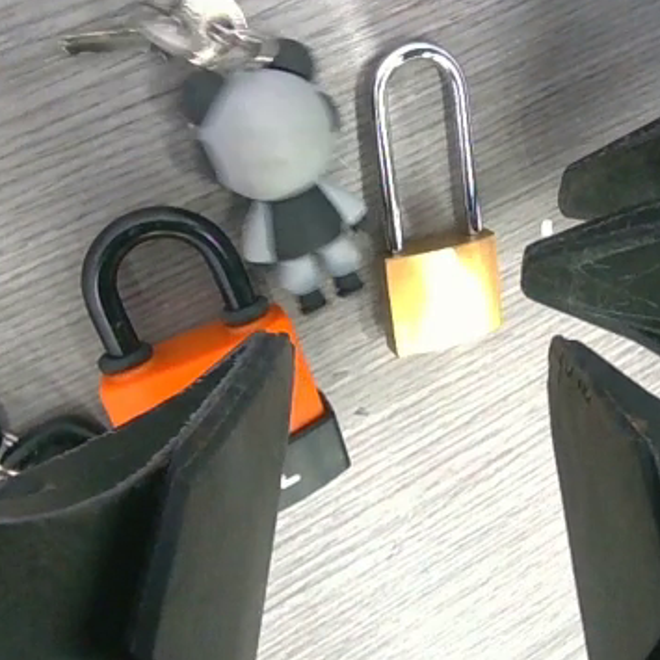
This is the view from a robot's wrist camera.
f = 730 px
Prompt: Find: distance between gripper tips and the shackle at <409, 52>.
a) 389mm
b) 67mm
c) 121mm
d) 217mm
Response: b) 67mm

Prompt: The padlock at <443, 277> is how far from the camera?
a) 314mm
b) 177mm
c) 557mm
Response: b) 177mm

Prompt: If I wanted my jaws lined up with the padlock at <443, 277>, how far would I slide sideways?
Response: 5mm to the right

